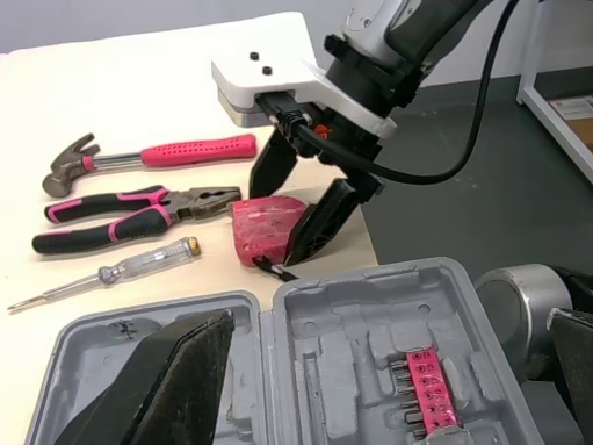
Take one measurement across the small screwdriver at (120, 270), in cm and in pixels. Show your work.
Actual size ≈ 13.3 cm
Edges: (8, 308), (199, 245)
Apparent size = √((199 − 8)² + (308 − 245)²) = 201 px
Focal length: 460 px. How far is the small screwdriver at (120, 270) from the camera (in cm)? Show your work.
Depth = focal length × actual size ÷ apparent size = 460 × 13.3 ÷ 201 = 30.4 cm
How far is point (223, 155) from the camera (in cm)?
40.3
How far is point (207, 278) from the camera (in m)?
0.319
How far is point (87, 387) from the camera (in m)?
0.257
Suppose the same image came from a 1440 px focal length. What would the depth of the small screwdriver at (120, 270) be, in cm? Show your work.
Depth = focal length × actual size ÷ apparent size = 1440 × 13.3 ÷ 201 = 95.3 cm
